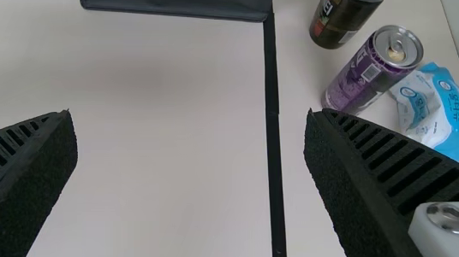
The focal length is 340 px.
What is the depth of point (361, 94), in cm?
40.4
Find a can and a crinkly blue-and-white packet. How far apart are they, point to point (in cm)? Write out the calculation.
Can: pixel (391, 51), depth ≈ 35.3 cm
Crinkly blue-and-white packet: pixel (432, 106), depth ≈ 42.6 cm
Offset in the image plane ≈ 10.9 cm
Depth offset = 42.6 - 35.3 = 7.3 cm
Total distance = sqrt(offset in the image plane^2 + depth offset^2) = sqrt(10.9^2 + 7.3^2) = 13.1 cm
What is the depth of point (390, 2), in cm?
58.7
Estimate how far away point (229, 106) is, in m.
0.476
